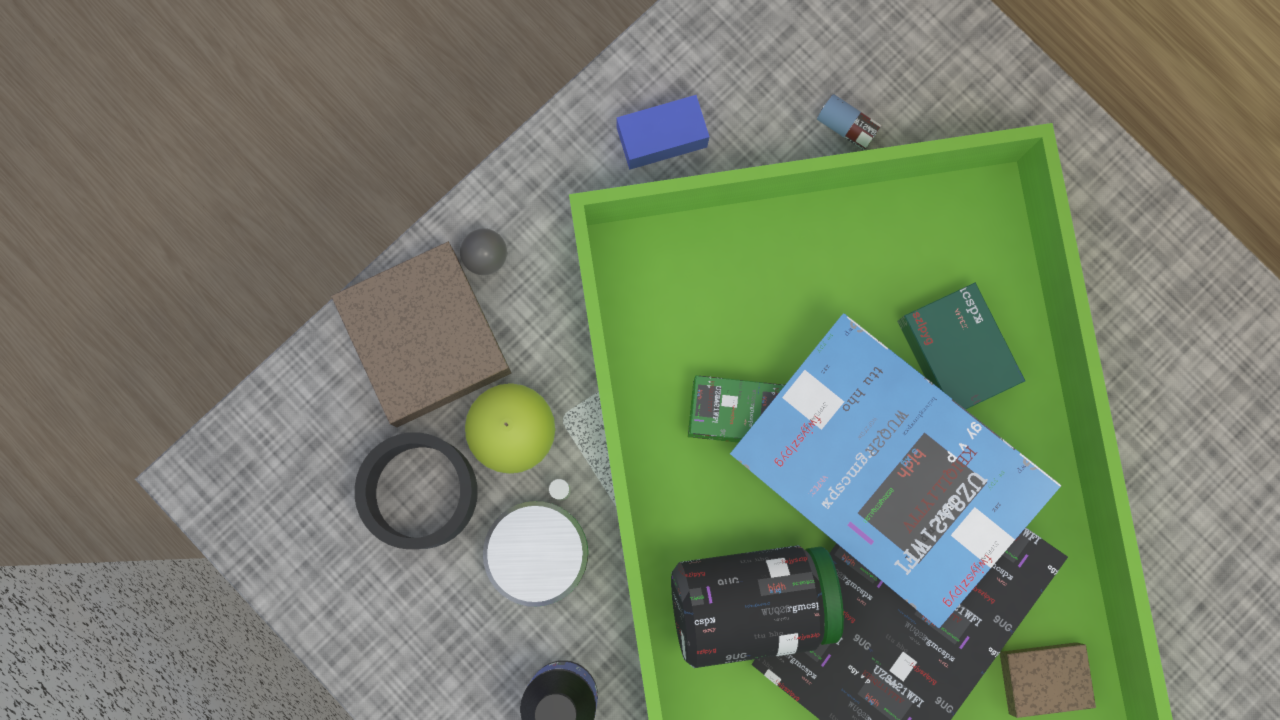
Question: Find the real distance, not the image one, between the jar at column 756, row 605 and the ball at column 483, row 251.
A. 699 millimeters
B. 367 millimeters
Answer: B.

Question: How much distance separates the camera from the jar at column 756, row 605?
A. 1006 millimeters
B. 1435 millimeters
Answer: A.

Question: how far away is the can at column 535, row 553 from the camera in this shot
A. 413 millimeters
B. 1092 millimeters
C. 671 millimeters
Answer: B.

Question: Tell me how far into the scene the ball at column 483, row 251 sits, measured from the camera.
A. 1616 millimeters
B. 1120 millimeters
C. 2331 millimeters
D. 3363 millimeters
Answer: B.

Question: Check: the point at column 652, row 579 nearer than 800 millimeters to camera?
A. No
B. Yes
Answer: A.

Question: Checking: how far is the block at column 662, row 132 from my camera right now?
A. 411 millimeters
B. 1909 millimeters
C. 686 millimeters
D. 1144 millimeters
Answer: D.

